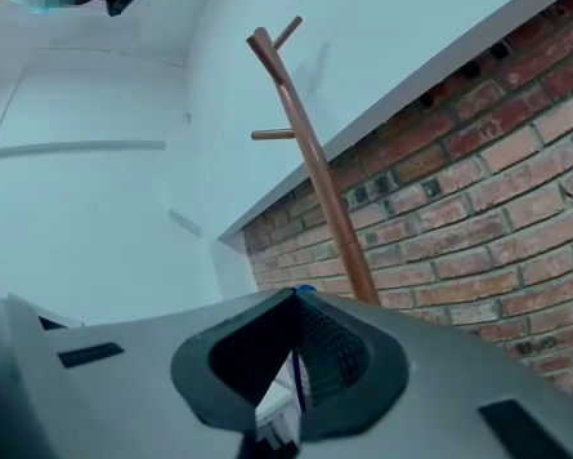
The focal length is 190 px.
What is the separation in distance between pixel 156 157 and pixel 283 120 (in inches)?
38.96

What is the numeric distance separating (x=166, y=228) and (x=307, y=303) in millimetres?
1100

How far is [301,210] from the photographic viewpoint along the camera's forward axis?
652mm

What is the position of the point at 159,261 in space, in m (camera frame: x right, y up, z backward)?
(-0.656, -0.178, -0.919)

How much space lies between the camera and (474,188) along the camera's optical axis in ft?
0.862

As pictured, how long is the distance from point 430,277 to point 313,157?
14.32 inches

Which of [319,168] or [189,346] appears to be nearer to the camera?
[189,346]

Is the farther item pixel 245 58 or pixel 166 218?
pixel 166 218

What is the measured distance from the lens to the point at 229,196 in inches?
29.86

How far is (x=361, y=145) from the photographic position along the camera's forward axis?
43.0 cm

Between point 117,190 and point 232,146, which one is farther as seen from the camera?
point 117,190

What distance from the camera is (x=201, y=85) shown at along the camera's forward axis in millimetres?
911

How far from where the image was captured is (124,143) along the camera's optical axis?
0.895 meters

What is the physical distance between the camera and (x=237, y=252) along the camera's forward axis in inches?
41.48

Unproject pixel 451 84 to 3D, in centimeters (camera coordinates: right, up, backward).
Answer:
(31.8, 26.6, -23.3)

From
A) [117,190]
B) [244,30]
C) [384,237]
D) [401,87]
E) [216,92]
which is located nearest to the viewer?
[401,87]

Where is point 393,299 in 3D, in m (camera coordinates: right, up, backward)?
(0.264, -0.183, -0.445)

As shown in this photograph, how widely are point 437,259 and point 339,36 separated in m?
0.498

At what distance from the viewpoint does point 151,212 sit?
3.104ft

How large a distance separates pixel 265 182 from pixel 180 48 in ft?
5.514

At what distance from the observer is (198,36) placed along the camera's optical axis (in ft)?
3.056

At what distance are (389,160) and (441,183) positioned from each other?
0.408 feet

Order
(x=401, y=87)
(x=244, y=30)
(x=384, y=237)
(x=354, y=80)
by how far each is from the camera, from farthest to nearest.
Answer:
(x=244, y=30) > (x=384, y=237) > (x=354, y=80) > (x=401, y=87)
